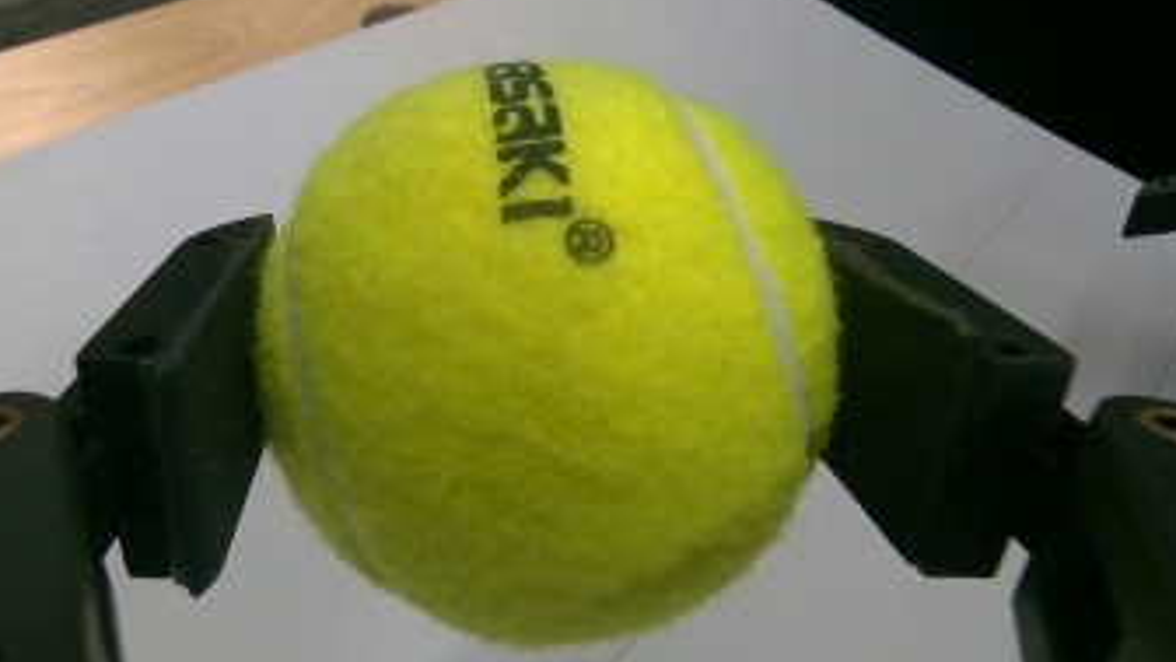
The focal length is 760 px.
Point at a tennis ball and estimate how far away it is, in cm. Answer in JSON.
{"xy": [547, 327], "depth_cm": 7.3}
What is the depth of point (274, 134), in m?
0.341
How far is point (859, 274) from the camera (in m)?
0.093
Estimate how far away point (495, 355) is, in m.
0.074
